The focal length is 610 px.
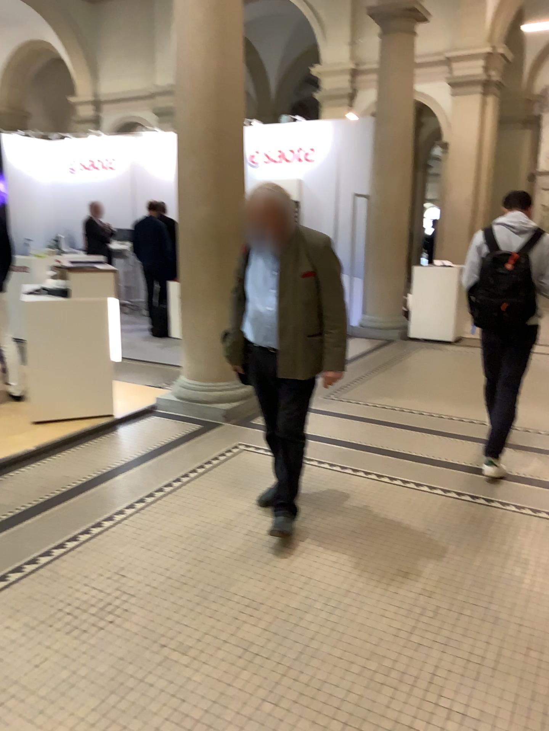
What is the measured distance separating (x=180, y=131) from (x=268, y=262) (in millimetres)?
2138

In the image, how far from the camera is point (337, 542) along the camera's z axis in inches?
116

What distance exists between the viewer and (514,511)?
130 inches

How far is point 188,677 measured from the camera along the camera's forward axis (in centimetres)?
206

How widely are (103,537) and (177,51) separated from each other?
3448 mm

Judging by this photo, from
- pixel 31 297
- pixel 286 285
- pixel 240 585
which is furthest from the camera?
pixel 31 297

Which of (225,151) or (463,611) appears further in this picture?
(225,151)

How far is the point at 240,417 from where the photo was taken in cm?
475

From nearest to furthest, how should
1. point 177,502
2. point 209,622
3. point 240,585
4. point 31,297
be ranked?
point 209,622
point 240,585
point 177,502
point 31,297

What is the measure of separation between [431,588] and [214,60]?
12.5 feet

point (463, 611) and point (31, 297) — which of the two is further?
point (31, 297)

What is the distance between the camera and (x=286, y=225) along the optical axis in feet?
9.29

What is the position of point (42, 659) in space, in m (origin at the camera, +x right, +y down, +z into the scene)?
(-0.82, 1.04, 2.13)

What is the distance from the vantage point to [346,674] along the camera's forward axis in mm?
2084

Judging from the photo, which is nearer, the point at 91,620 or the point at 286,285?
the point at 91,620

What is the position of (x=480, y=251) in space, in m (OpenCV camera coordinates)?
(1.27, -0.69, 3.77)

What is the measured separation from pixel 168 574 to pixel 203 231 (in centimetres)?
275

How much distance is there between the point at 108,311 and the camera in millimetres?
4582

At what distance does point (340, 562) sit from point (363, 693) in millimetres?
792

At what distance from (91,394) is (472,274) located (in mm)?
2890

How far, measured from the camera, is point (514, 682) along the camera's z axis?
2059 millimetres

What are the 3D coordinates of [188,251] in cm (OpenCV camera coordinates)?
(-67, -87, 470)

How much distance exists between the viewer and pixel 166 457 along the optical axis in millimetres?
4004
